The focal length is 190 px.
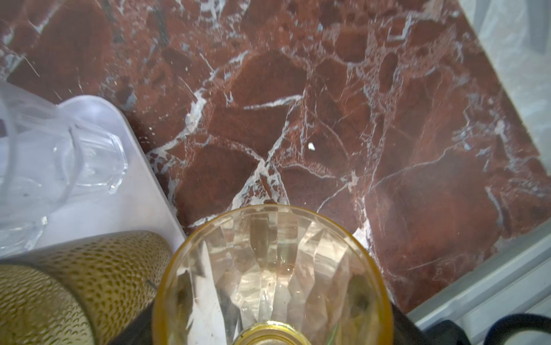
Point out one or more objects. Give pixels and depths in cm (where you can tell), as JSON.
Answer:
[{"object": "olive dotted tumbler", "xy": [89, 284], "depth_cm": 8.8}, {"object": "amber faceted tumbler", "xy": [268, 277]}]

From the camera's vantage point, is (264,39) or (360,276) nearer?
(360,276)

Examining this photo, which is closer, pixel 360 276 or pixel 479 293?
pixel 360 276

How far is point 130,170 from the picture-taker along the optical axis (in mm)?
178

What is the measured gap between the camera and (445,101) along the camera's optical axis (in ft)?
0.634

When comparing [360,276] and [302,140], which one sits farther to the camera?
[302,140]

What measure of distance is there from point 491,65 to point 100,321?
0.359 m

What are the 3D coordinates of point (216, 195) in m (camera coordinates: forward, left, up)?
(0.184, 0.049, -0.019)

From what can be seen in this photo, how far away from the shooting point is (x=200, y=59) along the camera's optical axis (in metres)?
0.186

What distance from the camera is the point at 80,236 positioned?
17.7 centimetres

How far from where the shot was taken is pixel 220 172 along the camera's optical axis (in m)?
0.185

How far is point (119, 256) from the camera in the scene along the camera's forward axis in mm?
110

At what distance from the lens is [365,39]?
0.191 metres

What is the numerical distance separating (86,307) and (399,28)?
0.991 ft

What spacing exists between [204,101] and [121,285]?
0.479 ft

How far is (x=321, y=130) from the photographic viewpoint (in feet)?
0.618

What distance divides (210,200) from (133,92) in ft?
0.392

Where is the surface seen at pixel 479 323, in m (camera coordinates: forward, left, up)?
(0.188, -0.206, -0.135)
